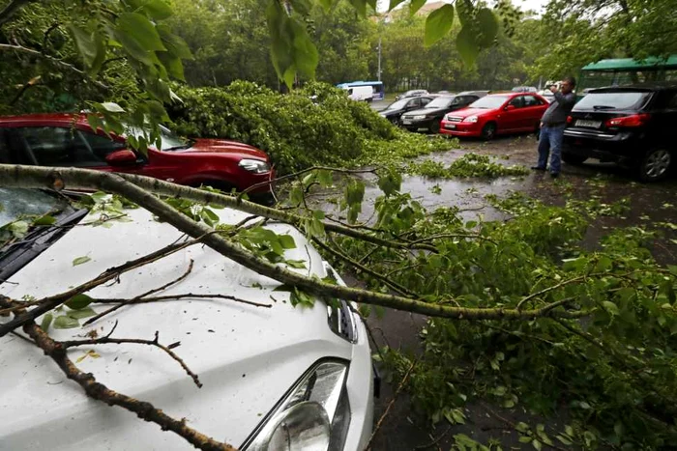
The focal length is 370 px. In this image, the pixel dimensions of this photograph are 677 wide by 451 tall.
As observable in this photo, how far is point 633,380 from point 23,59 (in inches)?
172

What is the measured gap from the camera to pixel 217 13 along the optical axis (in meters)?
33.3

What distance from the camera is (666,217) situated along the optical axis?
5254mm

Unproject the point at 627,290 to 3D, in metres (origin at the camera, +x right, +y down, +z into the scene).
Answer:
(1.24, 0.28, 1.57)

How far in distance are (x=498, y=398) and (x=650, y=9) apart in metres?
8.73

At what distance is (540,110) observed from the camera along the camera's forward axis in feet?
42.5

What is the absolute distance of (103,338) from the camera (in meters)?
1.21

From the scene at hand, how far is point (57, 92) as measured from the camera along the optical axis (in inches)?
111

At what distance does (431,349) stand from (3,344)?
7.57 ft

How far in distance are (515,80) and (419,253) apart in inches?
2604

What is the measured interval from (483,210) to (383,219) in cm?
427

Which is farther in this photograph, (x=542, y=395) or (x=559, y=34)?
(x=559, y=34)

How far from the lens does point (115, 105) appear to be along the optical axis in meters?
1.62

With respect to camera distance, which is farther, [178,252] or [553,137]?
[553,137]

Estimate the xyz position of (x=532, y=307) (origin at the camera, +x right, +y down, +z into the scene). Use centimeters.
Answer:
(114, 48, 215)

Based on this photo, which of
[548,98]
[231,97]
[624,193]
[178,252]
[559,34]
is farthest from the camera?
[548,98]

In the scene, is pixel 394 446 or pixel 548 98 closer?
pixel 394 446

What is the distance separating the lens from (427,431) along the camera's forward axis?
6.73 feet

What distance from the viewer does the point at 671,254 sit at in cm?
391

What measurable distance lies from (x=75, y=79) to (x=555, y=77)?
11844 mm

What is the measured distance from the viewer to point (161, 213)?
1.56 metres

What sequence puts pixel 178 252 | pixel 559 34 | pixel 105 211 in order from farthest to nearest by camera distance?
pixel 559 34
pixel 105 211
pixel 178 252

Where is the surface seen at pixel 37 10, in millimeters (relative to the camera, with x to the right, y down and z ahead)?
(-2269, -1625, 2750)
